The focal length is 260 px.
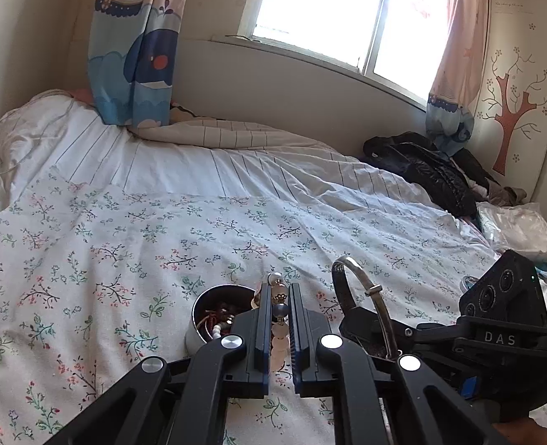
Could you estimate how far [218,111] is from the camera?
0.970 m

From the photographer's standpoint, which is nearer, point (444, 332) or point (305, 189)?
point (444, 332)

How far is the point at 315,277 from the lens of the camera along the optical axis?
1.152ft

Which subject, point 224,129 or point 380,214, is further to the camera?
point 224,129

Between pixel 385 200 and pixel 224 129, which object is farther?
pixel 224 129

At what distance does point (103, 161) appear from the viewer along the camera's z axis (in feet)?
1.739

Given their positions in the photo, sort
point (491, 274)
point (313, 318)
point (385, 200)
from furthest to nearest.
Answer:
point (385, 200), point (491, 274), point (313, 318)

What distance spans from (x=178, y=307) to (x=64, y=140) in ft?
1.736

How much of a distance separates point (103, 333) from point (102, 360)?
1.25 inches

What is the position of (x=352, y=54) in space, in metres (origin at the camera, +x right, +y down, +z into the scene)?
(0.421, -0.904, 1.125)

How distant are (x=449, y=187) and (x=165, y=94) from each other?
1.120 meters

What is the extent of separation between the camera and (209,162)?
71.1cm

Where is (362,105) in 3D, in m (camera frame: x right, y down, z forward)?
(0.436, -0.577, 1.117)

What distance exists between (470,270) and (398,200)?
38.0cm

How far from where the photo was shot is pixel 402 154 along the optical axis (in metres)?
0.964

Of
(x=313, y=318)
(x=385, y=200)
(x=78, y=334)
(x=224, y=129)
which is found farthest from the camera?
(x=224, y=129)

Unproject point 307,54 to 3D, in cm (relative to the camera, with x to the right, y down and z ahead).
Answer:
(15.1, -75.4, 96.6)

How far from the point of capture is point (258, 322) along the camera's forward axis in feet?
0.299

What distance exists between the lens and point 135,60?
0.636 metres

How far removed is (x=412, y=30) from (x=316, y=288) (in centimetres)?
158.0

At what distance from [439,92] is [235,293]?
143.0 cm

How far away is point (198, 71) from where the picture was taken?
2.872ft

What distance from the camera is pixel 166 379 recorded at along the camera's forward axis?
61mm
